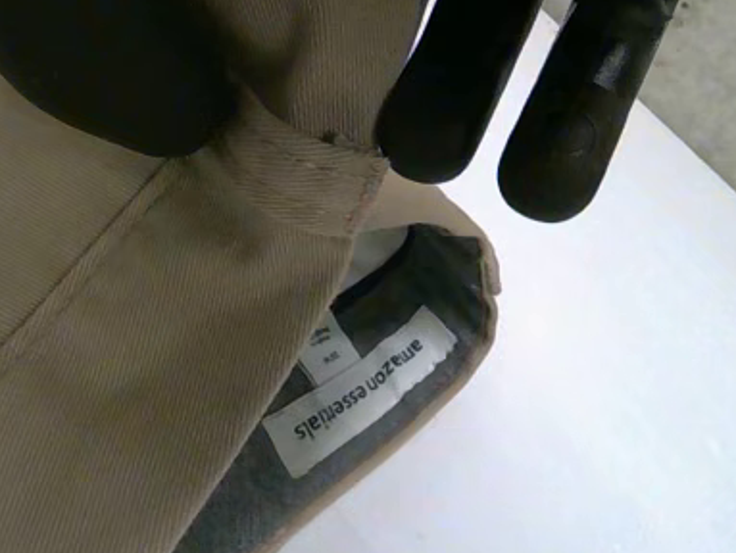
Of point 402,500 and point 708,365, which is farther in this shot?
point 708,365

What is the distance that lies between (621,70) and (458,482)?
0.500 feet

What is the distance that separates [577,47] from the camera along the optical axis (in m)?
0.116

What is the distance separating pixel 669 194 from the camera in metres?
0.523

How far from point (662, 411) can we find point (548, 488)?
96 millimetres

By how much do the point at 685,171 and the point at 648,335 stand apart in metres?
0.265

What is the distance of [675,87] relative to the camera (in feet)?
2.067

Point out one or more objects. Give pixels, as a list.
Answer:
- white label [362, 392]

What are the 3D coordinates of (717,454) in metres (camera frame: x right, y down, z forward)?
(0.146, 0.074, 0.335)

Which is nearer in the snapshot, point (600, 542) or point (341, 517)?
point (341, 517)

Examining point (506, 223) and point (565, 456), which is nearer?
point (565, 456)

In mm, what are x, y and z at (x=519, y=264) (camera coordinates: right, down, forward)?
(66, -6, 338)

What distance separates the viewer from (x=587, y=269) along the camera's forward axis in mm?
373

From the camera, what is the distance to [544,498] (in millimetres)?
254

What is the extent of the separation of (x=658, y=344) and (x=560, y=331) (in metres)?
0.072

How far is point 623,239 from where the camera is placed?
16.74 inches

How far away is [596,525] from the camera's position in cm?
26.2

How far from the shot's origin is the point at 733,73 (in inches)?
23.88
